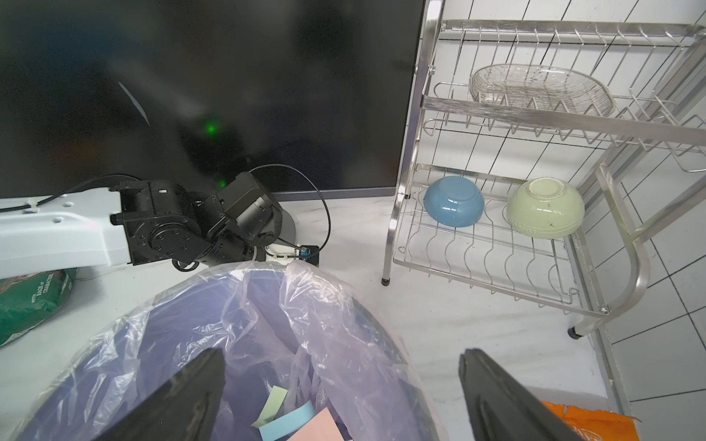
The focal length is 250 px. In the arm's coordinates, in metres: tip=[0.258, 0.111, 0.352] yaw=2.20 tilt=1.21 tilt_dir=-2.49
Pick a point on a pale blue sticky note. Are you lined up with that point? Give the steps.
Pale blue sticky note: pixel (295, 420)
Where the gripper would land if lowered straight down: (356, 436)
Gap right in the image ≈ -0.065 m
Gap up in the image ≈ 0.005 m
Image right, in the arm's axes = (cos(yaw), sin(yaw)) = (cos(2.20), sin(2.20)) = (-0.589, 0.808)
Image up, in the arm's axes = (-sin(yaw), cos(yaw)) = (-0.808, -0.589)
Move = gap right × image right + gap up × image up = -0.065 × (-0.589, 0.808) + 0.005 × (-0.808, -0.589) = (0.034, -0.055) m
New position = tip + move = (0.258, 0.111) + (0.034, -0.055) = (0.292, 0.056) m
Length of the move = √(0.034² + (-0.055)²) = 0.065 m
Lined up (within 0.02 m)? 0.065 ≥ 0.02, so no
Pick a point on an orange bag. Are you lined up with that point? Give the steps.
Orange bag: pixel (596, 425)
Where the gripper would land if lowered straight down: (356, 436)
Gap right in the image ≈ 0.311 m
Gap up in the image ≈ 0.011 m
Image right, in the arm's axes = (cos(yaw), sin(yaw)) = (cos(2.20), sin(2.20)) = (-0.589, 0.808)
Image up, in the arm's axes = (-sin(yaw), cos(yaw)) = (-0.808, -0.589)
Move = gap right × image right + gap up × image up = 0.311 × (-0.589, 0.808) + 0.011 × (-0.808, -0.589) = (-0.192, 0.245) m
New position = tip + move = (0.258, 0.111) + (-0.192, 0.245) = (0.066, 0.356) m
Length of the move = √((-0.192)² + 0.245²) = 0.311 m
Lined up (within 0.02 m)? 0.311 ≥ 0.02, so no
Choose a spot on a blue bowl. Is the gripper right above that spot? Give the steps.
Blue bowl: pixel (454, 204)
Where the gripper would land if lowered straight down: (356, 436)
Gap right in the image ≈ 0.199 m
Gap up in the image ≈ 0.320 m
Image right, in the arm's axes = (cos(yaw), sin(yaw)) = (cos(2.20), sin(2.20)) = (-0.589, 0.808)
Image up, in the arm's axes = (-sin(yaw), cos(yaw)) = (-0.808, -0.589)
Move = gap right × image right + gap up × image up = 0.199 × (-0.589, 0.808) + 0.320 × (-0.808, -0.589) = (-0.376, -0.028) m
New position = tip + move = (0.258, 0.111) + (-0.376, -0.028) = (-0.118, 0.083) m
Length of the move = √((-0.376)² + (-0.028)²) = 0.377 m
Lined up (within 0.02 m)? 0.377 ≥ 0.02, so no
